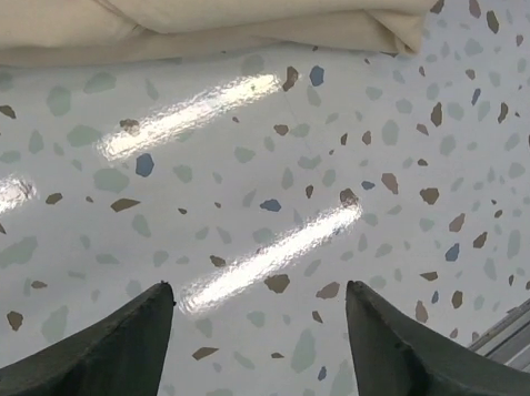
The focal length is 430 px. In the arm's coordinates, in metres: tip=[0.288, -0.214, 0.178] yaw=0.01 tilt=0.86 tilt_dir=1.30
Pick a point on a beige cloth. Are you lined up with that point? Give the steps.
Beige cloth: at (26, 7)
Going straight down, the gripper lands at: (196, 245)
Gap right in the image ≈ -0.092 m
Gap up in the image ≈ 0.126 m
Image right, in the arm's axes = (cos(yaw), sin(yaw)) = (cos(0.01), sin(0.01)) = (1.000, 0.010)
Image up, in the arm's axes = (-sin(yaw), cos(yaw)) = (-0.010, 1.000)
Move = gap right × image right + gap up × image up = -0.092 × (1.000, 0.010) + 0.126 × (-0.010, 1.000) = (-0.093, 0.125) m
Goal = tip + move = (0.288, -0.214) + (-0.093, 0.125) = (0.195, -0.089) m
Distance to move = √((-0.093)² + 0.125²) = 0.156 m
Lined up (within 0.02 m)? 0.156 ≥ 0.02, so no
